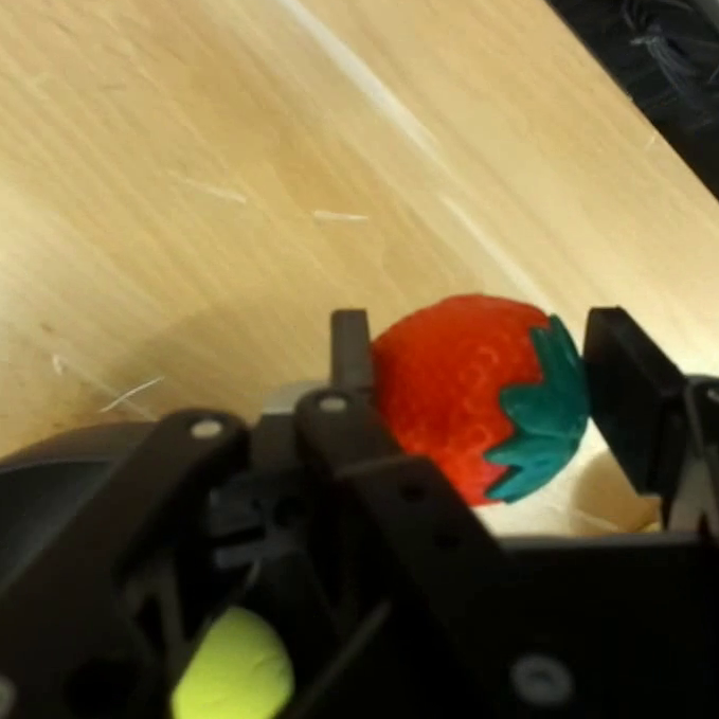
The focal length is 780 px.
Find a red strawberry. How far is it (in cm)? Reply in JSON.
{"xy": [441, 396], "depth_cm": 14.5}
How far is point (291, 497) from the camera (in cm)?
11.5
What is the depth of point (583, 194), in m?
0.264
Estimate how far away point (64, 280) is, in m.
0.266
